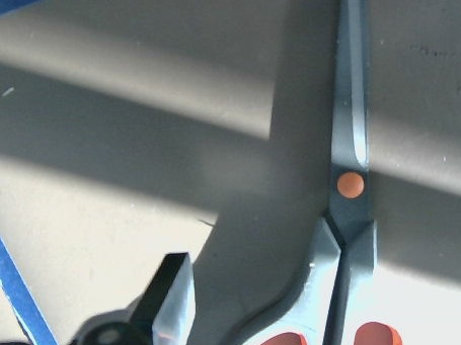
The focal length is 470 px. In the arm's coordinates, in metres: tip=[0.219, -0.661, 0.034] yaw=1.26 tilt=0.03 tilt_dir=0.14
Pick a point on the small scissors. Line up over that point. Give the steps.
Small scissors: at (349, 207)
Going straight down, the gripper lands at: (330, 234)
Gap right in the picture ≈ 0.007 m
Gap up in the picture ≈ 0.010 m
Picture right, in the arm's axes = (cos(yaw), sin(yaw)) = (cos(1.26), sin(1.26)) = (0.306, 0.952)
Picture up, in the arm's axes = (-sin(yaw), cos(yaw)) = (-0.952, 0.306)
Move = gap right * picture right + gap up * picture up = 0.007 * (0.306, 0.952) + 0.010 * (-0.952, 0.306) = (-0.007, 0.010) m
Goal = tip + move = (0.219, -0.661) + (-0.007, 0.010) = (0.212, -0.651) m
Distance to move = sqrt((-0.007)^2 + 0.010^2) = 0.012 m
Lined up before moving (within 0.02 m)? 0.012 < 0.02, so yes
